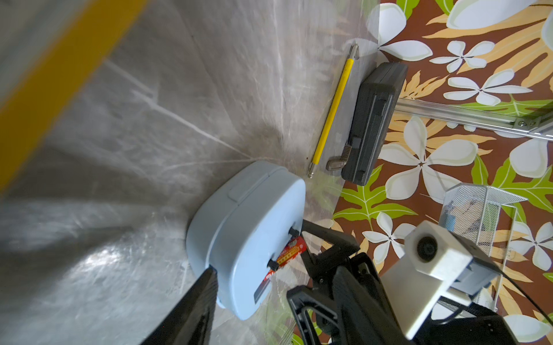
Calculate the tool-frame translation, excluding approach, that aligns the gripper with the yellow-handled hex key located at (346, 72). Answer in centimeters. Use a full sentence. To line the gripper up with the yellow-handled hex key located at (346, 72) in its own frame, it should move 9.7cm to the right and 8.1cm up.
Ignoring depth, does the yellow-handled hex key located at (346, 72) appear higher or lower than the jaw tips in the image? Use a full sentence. The yellow-handled hex key located at (346, 72) is higher in the image.
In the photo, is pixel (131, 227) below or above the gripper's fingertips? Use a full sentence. Pixel (131, 227) appears above the gripper's fingertips in the photo.
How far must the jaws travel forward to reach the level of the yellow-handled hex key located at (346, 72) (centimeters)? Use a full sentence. For the fingertips to be even with the yellow-handled hex key located at (346, 72), the arm must advance 22.9cm.
